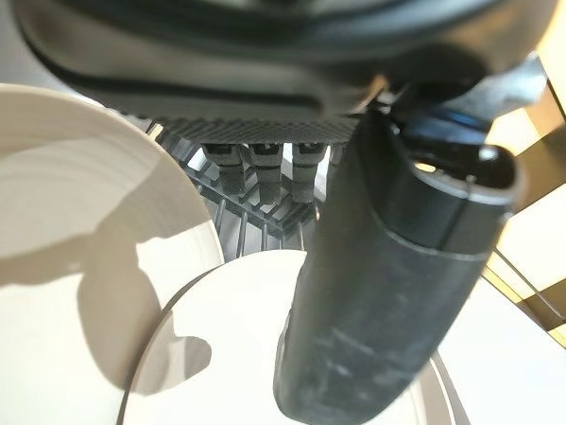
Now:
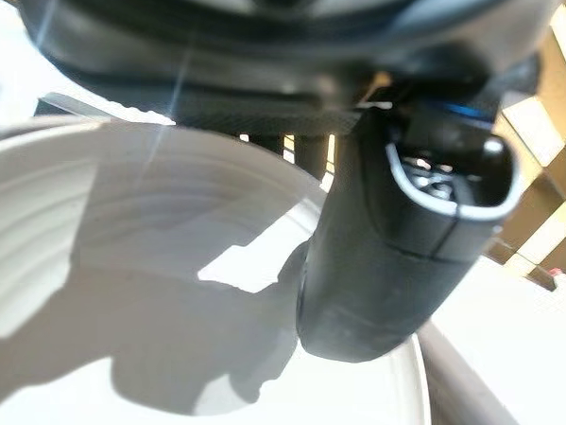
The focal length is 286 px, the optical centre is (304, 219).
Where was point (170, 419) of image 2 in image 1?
out of view
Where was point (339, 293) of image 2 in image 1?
on the gripper
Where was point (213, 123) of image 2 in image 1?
on the gripper
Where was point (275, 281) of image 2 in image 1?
hidden
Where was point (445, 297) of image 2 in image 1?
on the gripper
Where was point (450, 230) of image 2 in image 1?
on the gripper
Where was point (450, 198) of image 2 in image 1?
on the gripper
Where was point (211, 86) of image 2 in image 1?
on the gripper
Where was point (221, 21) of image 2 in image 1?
on the gripper
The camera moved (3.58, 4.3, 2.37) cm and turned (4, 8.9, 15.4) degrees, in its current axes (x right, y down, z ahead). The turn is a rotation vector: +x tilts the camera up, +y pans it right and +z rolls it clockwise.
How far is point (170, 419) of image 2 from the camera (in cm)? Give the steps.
Same point in image 1: out of view, so can't triangulate
Depth by eye ≈ 8.9 cm
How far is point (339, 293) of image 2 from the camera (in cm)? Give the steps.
Same point in image 1: it moves with the camera, so can't triangulate
Depth by eye ≈ 6.4 cm
